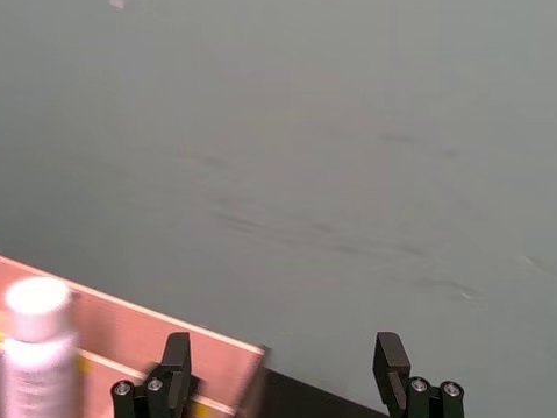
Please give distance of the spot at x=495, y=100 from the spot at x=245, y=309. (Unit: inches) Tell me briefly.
Measured point to point, the spot at x=495, y=100 and the spot at x=245, y=309 are 13.2 in apart.
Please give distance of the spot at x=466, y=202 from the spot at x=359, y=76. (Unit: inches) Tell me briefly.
Measured point to point, the spot at x=466, y=202 and the spot at x=359, y=76 are 5.9 in apart.
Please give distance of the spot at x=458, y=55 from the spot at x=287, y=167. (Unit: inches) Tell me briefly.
Measured point to point, the spot at x=458, y=55 and the spot at x=287, y=167 are 7.2 in apart.
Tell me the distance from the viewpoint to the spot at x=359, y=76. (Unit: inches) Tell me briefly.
From the lens, the spot at x=359, y=76 is about 16.2 in away.
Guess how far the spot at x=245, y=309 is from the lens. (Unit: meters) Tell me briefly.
The spot at x=245, y=309 appears at a camera distance of 0.531 m.
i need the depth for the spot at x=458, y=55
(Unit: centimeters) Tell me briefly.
Seen from the camera, the spot at x=458, y=55 lies at a depth of 38.3 cm.
